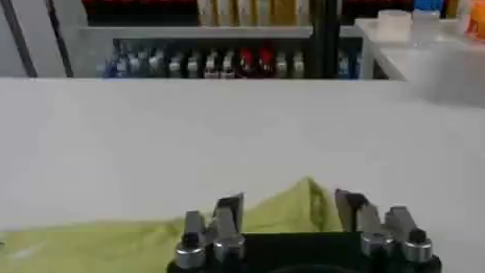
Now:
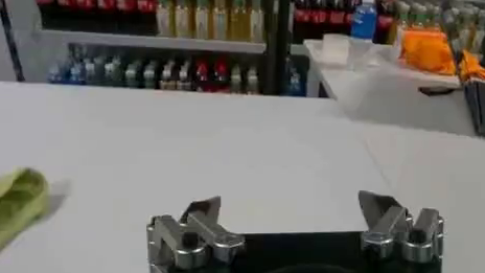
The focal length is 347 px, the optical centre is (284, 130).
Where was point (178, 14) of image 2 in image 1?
[219, 1]
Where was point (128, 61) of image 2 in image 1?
[171, 53]
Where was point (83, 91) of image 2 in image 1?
[127, 84]
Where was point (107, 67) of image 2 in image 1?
[151, 61]
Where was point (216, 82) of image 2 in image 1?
[261, 70]
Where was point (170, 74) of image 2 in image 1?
[214, 65]
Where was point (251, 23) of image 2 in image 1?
[296, 5]
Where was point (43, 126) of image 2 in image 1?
[88, 123]
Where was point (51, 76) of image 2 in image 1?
[99, 73]
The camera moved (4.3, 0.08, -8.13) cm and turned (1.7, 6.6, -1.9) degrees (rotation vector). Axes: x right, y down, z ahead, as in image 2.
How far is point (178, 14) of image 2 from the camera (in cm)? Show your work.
Same point in image 1: (219, 1)
Lens distortion: small
Corrected for the turn = (219, 1) rotated by (-1.7, -6.6, 1.9) degrees = (182, 6)
Shift in y = 6 - 14 = -8 px, too small to triangulate
Depth by eye ≈ 135.1 cm
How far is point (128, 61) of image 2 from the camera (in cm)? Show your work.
Same point in image 1: (171, 53)
Lens distortion: small
Corrected for the turn = (171, 53) rotated by (-1.7, -6.6, 1.9) degrees = (128, 56)
Shift in y = 56 - 61 = -5 px, too small to triangulate
Depth by eye ≈ 153.6 cm
